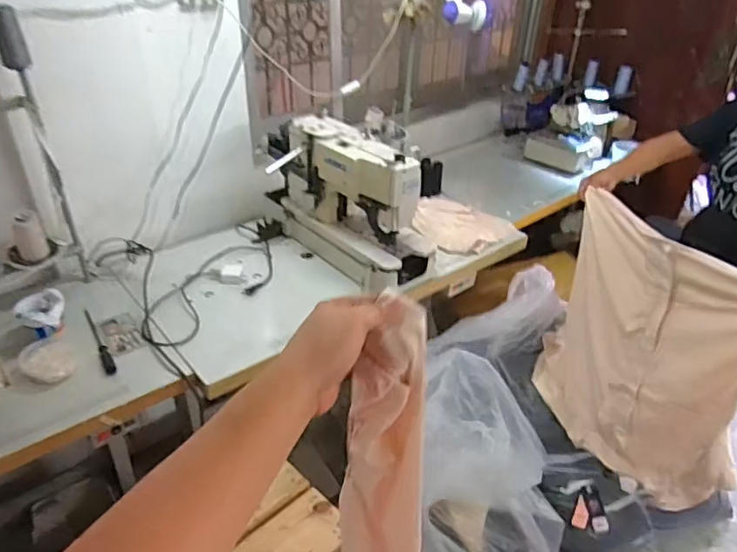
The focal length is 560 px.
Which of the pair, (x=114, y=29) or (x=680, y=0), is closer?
(x=114, y=29)

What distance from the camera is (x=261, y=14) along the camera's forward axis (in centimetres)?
202.5

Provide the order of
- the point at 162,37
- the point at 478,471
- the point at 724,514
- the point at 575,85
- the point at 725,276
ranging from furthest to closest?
the point at 575,85 → the point at 724,514 → the point at 162,37 → the point at 478,471 → the point at 725,276

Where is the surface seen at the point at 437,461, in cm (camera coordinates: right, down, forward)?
(17.0, 45.9, 137.6)

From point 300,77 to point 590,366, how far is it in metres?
1.501

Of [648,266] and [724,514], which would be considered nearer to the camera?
[648,266]

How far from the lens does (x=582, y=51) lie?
258.0 centimetres

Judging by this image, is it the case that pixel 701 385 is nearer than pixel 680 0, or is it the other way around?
pixel 701 385

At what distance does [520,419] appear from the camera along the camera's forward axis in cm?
148.9

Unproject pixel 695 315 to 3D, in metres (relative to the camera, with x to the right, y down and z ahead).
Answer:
(0.720, 0.088, 1.264)

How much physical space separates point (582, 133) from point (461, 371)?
1.259 m

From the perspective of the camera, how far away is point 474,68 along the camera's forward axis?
2585mm

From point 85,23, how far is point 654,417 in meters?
1.642

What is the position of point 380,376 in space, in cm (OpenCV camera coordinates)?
(1.0, 8.9, 49.7)

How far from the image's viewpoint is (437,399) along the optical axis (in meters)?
1.388

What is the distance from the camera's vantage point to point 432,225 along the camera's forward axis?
5.614 ft

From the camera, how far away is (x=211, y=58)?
5.041 ft

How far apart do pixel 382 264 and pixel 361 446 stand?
90.9 centimetres

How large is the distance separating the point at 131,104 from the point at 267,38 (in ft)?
2.513

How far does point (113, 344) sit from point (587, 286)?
121.9 centimetres

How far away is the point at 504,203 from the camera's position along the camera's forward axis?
9.282 ft

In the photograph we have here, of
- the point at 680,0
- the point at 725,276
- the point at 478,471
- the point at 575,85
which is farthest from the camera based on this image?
the point at 575,85

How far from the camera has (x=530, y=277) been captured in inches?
68.42
